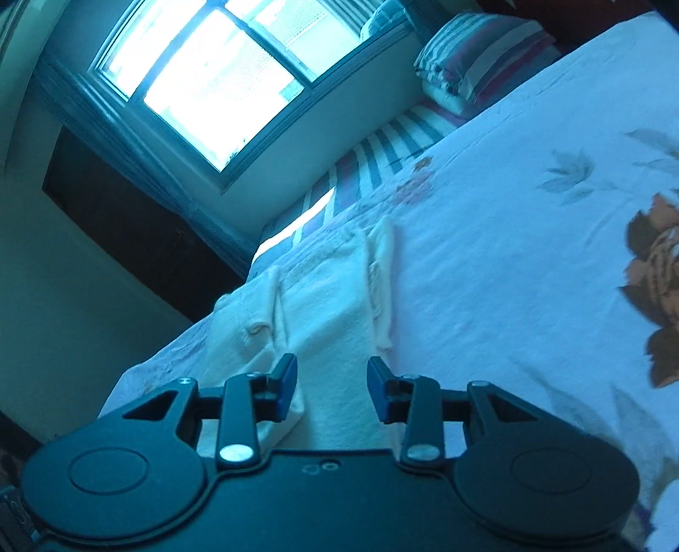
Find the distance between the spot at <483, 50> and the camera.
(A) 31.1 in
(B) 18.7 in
A
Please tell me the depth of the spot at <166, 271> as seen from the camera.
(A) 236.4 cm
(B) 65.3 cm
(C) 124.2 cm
A
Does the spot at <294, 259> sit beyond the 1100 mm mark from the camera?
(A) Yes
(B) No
B
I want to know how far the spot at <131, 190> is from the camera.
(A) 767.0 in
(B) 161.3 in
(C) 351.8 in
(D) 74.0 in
D
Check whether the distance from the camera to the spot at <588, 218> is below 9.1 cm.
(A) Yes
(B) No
B
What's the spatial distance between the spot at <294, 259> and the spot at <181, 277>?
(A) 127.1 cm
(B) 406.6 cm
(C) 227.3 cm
C
